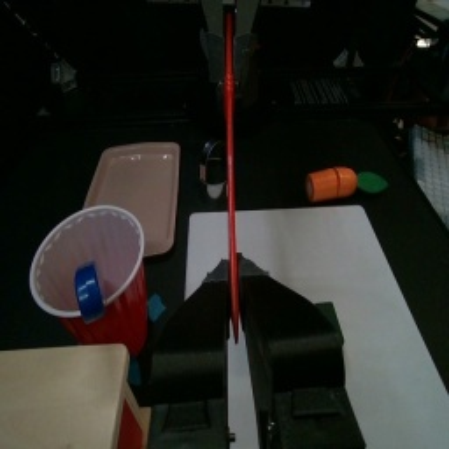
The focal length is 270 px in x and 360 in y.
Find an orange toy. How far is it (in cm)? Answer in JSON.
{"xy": [328, 185], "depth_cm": 44.0}
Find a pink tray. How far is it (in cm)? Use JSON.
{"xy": [141, 181], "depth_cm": 51.8}
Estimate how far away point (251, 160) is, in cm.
54.2
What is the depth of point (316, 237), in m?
0.41
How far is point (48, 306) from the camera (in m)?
0.22
